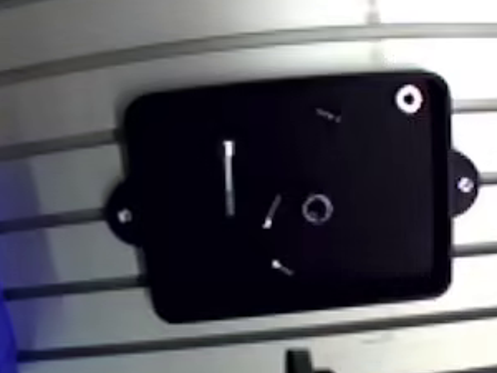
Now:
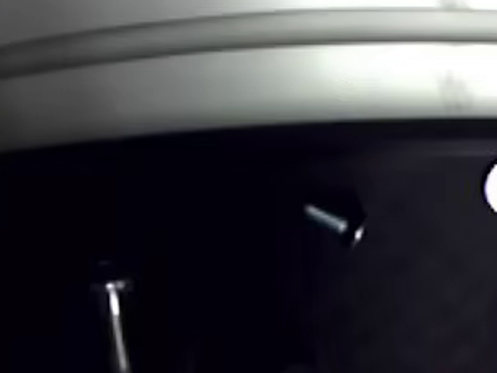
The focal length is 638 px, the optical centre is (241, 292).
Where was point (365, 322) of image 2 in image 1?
[346, 169]
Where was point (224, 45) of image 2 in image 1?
[278, 44]
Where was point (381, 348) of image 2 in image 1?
[355, 184]
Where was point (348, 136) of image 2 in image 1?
[332, 79]
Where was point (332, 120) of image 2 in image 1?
[324, 74]
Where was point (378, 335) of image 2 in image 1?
[353, 177]
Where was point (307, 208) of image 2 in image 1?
[316, 111]
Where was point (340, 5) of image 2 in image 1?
[326, 26]
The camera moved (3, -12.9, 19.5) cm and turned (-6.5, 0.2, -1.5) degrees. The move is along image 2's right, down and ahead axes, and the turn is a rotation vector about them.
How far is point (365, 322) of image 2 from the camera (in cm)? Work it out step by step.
In image 1: (346, 169)
Lens distortion: small
Corrected for the turn = (346, 169) rotated by (6.5, -0.2, 1.5) degrees = (351, 95)
Parallax in y = 95 - 322 = -227 px
Pixels from centre = 95 - 292 = -197 px
Depth = (focal length · move down - pixels from centre · move ahead) / parallax = (638 · (-12.9) - (-197) · 19.5) / (-227) = (-8230.2 - (-3841.5)) / (-227) = -4388.7 / (-227) = 19.3 cm
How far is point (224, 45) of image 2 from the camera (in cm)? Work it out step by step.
In image 1: (278, 44)
Lens distortion: too large to triangulate
Estimated depth ≈ 15.6 cm
